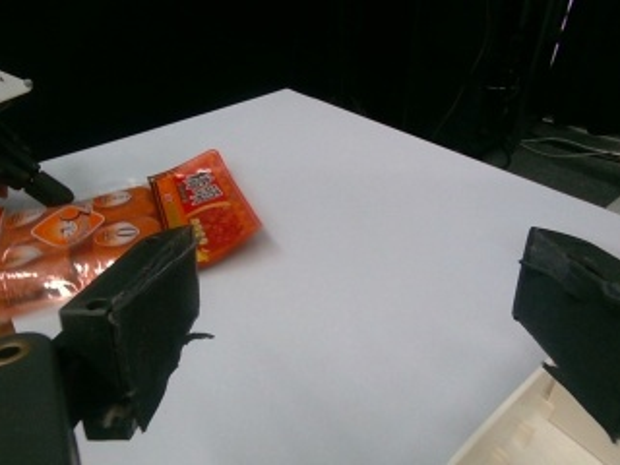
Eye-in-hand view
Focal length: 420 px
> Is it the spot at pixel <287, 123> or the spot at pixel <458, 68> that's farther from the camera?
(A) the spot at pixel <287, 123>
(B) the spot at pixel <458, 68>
B
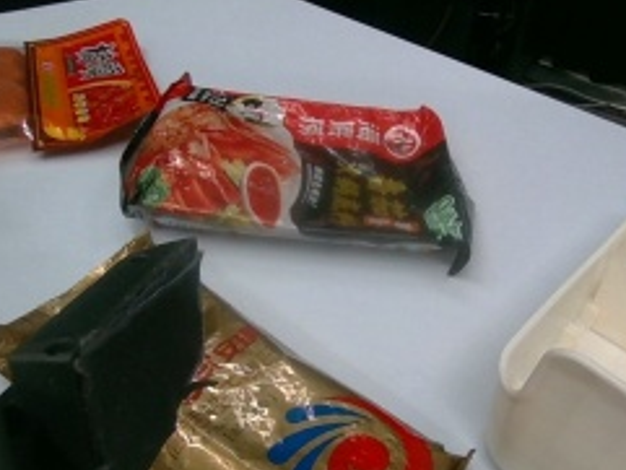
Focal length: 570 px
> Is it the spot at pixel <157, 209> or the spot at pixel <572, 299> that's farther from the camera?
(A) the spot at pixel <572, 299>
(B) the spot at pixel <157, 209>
B
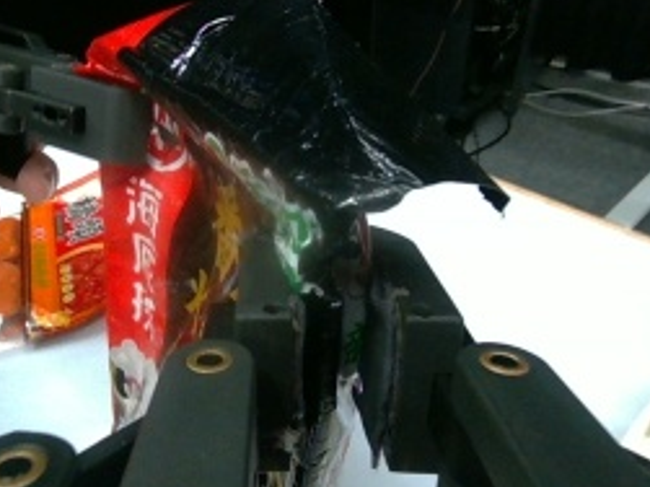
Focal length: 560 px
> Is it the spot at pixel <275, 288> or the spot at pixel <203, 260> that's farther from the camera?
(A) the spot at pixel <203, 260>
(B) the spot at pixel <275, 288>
A
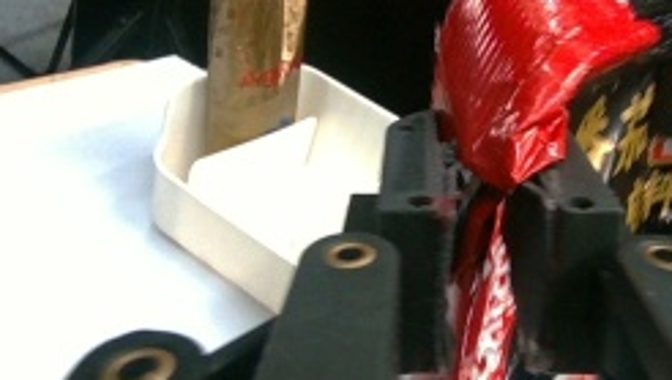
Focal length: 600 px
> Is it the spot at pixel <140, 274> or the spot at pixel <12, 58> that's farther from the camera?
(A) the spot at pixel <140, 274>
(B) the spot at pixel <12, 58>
B
